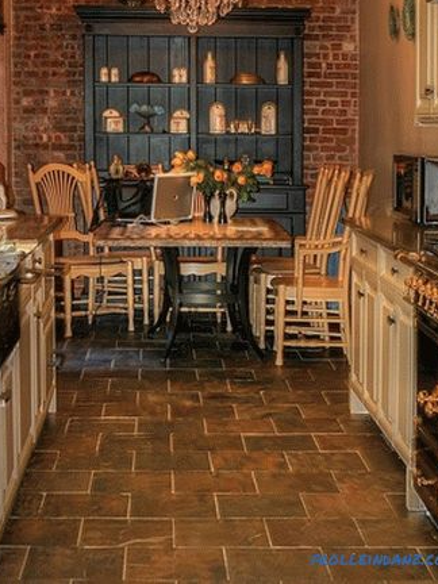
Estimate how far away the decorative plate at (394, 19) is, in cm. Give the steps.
Endpoints: (394, 5), (393, 40)
True size ≈ 23.4 cm
Size in the image = √((394 − 393)² + (40 − 5)²) = 35 px
Focal length ≈ 960 px
Distance = focal length × true size / size in the image = 960 × 23.4 / 35 = 641.8 cm
